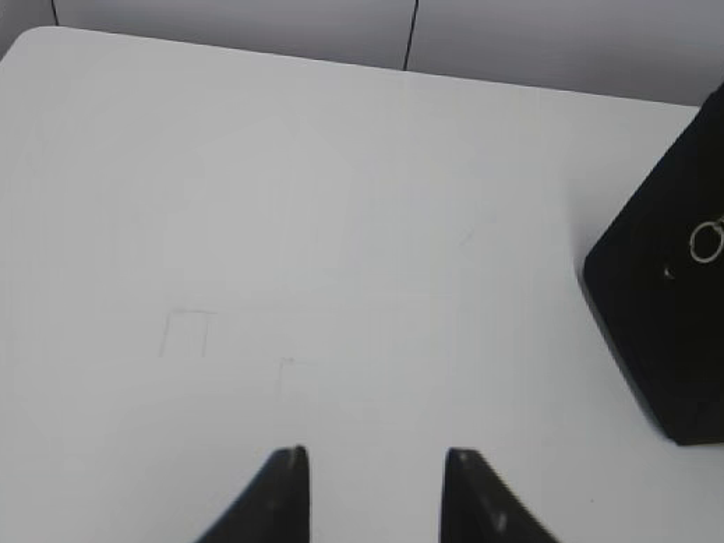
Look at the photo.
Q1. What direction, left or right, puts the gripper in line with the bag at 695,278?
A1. With respect to the fingers, the bag at 695,278 is located on the right.

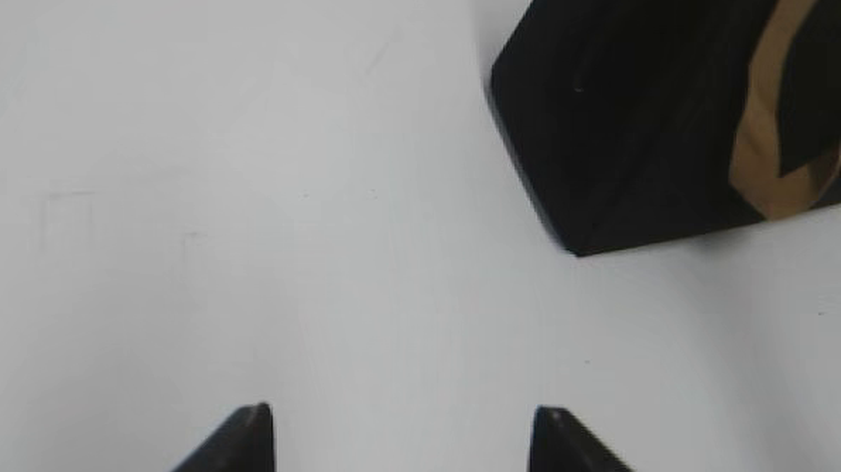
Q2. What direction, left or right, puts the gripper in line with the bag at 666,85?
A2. With respect to the fingers, the bag at 666,85 is located on the right.

